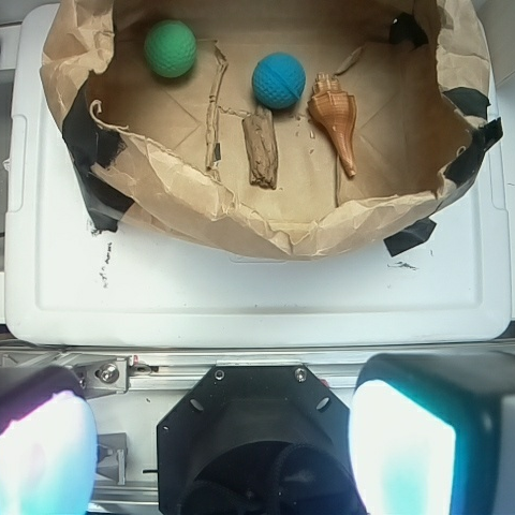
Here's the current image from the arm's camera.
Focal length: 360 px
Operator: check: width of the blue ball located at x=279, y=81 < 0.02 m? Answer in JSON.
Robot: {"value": false}
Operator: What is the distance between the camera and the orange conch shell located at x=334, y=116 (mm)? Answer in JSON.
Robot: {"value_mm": 266}
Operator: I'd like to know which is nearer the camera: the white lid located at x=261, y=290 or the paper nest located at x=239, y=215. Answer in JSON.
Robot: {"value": "paper nest"}
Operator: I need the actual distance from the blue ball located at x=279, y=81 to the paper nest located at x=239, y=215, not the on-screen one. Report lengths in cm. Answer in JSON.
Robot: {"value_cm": 14.9}
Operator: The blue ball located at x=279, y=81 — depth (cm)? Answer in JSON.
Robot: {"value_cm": 25.8}
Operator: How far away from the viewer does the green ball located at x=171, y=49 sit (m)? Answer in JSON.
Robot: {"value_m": 0.258}
